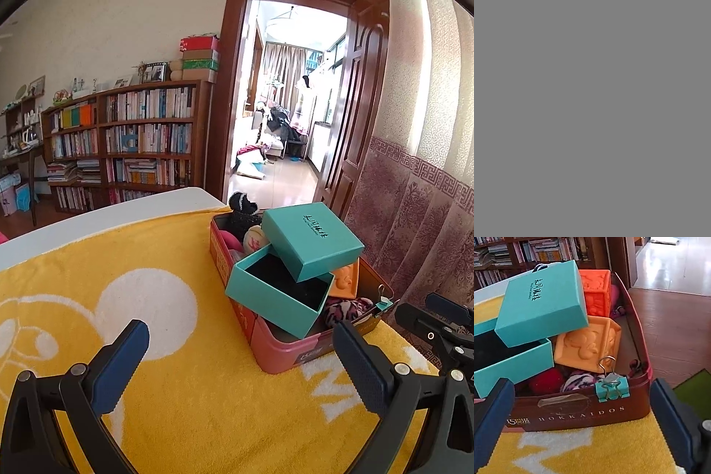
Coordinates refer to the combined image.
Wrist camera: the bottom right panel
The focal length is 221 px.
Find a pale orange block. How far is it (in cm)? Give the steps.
Location: (589, 345)
Edge pixels: (557, 337), (618, 348)
Apparent size = √((618 - 557)² + (348 - 337)²) = 62 px
Actual size ≈ 6.2 cm
Depth = focal length × actual size / apparent size = 221 × 6.2 / 62 = 22.1 cm
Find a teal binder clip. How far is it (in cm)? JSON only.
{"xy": [612, 388], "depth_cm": 15.9}
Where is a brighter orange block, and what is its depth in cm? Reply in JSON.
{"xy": [597, 291], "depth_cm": 24.4}
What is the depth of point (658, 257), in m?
2.33
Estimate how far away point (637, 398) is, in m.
0.17
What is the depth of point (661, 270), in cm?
204.8
